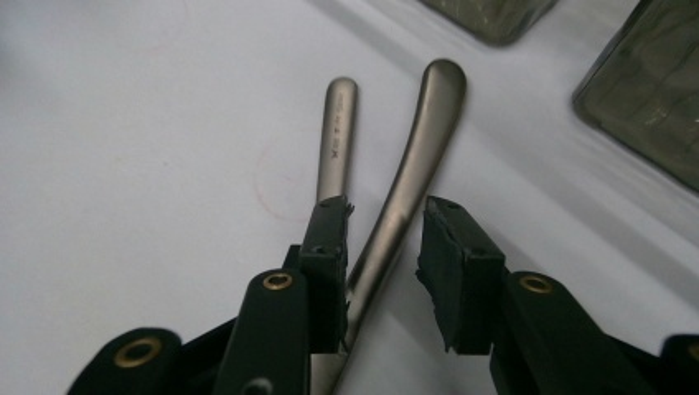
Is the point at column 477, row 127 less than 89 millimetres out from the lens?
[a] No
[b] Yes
[a] No
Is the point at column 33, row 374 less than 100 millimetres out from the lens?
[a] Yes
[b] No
[b] No
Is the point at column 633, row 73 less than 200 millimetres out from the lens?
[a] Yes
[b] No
[a] Yes
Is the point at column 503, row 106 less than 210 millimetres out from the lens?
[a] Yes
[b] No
[a] Yes
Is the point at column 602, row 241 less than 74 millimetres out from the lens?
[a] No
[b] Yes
[a] No
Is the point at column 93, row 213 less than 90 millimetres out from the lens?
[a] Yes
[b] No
[b] No
